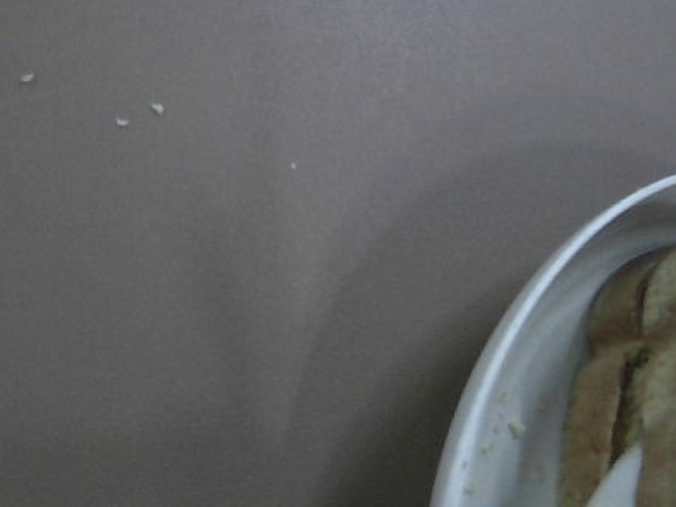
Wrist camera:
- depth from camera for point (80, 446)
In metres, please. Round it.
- 0.16 metres.
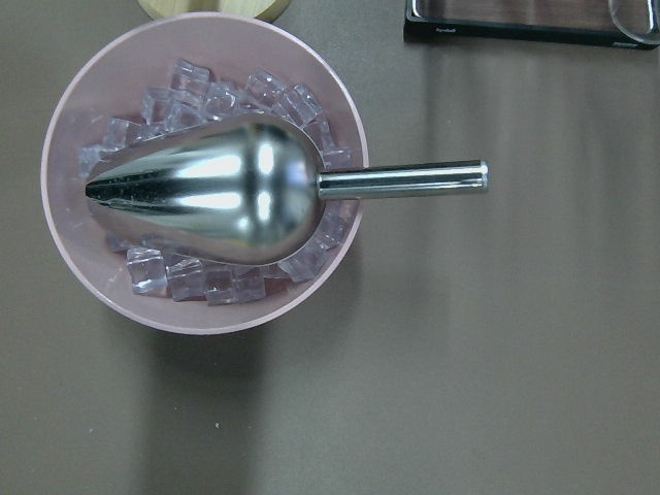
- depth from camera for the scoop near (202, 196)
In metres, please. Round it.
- 0.28 metres.
